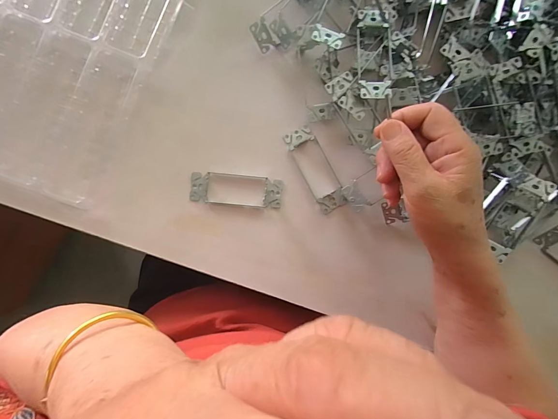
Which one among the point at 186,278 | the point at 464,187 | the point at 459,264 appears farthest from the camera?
the point at 186,278

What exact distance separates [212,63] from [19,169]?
0.253 metres

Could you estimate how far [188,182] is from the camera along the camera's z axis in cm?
34.3

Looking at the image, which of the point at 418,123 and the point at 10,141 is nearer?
the point at 418,123

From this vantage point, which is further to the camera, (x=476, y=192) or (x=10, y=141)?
(x=10, y=141)

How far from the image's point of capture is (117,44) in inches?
13.34

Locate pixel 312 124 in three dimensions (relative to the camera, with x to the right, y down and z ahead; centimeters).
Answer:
(4.0, -10.2, 35.1)

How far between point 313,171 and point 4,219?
88.8cm

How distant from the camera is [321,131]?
1.153 feet

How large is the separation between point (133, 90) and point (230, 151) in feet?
0.420

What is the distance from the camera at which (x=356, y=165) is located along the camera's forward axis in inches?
13.67

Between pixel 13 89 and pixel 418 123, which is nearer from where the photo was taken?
pixel 418 123

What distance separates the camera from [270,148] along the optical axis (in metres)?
0.351

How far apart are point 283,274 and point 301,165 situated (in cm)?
13.1

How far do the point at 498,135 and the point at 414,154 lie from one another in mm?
165

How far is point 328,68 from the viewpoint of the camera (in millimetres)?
342

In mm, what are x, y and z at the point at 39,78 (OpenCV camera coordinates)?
(-271, -149, 333)

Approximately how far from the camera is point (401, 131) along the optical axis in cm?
24.4

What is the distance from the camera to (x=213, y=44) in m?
0.352

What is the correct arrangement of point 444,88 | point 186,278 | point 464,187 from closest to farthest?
point 464,187 < point 444,88 < point 186,278

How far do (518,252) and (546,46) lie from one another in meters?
0.237

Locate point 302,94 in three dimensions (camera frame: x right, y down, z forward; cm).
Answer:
(2.8, -13.7, 34.9)

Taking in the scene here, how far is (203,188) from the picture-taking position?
0.343 meters
